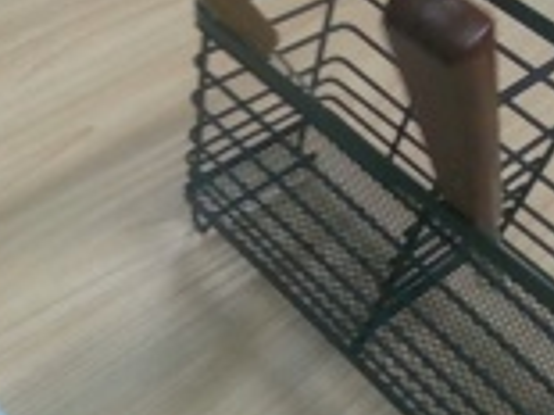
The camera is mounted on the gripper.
### Going by depth from the camera, is the surface at x=55, y=159 the nearer one relative to the surface at x=126, y=377?
no

### Estimate depth: the surface at x=512, y=384.
30.4cm

### Which is further off, the surface at x=184, y=355 or the surface at x=201, y=191?
the surface at x=201, y=191

### Calculate the distance from the surface at x=512, y=384 to the surface at x=55, y=159.
21.7cm

### Give me the range from the camera to the surface at x=552, y=381.
30.3cm

### distance from camera to the surface at x=5, y=298?
30.0cm

